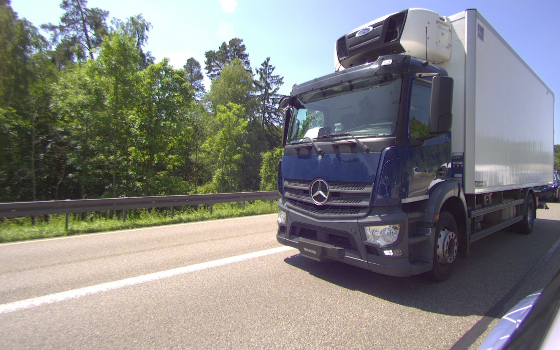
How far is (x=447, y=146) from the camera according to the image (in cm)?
426

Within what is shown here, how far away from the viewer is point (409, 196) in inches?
131

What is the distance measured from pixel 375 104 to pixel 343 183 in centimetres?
208

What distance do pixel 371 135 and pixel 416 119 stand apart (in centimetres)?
110

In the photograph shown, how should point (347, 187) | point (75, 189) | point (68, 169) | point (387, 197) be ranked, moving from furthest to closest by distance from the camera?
point (75, 189) > point (68, 169) > point (347, 187) > point (387, 197)

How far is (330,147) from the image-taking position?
4.16 m

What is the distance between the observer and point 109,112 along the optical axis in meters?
17.8

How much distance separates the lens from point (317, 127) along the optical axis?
455cm

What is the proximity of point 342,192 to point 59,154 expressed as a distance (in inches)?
913

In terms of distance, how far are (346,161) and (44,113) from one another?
29729 mm

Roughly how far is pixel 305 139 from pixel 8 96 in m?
22.7

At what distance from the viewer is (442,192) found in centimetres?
393

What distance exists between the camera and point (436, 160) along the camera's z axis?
4011 mm

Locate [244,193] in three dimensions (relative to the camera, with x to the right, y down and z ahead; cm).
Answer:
(-125, 61, 1031)

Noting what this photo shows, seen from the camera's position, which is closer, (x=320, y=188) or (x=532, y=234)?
(x=320, y=188)

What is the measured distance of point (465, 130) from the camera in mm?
5196

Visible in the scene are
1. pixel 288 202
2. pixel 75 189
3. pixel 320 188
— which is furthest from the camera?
pixel 75 189

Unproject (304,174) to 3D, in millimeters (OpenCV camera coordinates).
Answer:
(373, -7, 4559)

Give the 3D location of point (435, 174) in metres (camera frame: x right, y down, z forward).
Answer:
(2.08, 0.00, 3.97)

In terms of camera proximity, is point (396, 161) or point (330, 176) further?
point (330, 176)

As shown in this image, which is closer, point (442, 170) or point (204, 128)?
point (442, 170)

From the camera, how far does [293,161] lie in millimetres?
4783

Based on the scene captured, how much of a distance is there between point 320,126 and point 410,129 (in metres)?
1.29
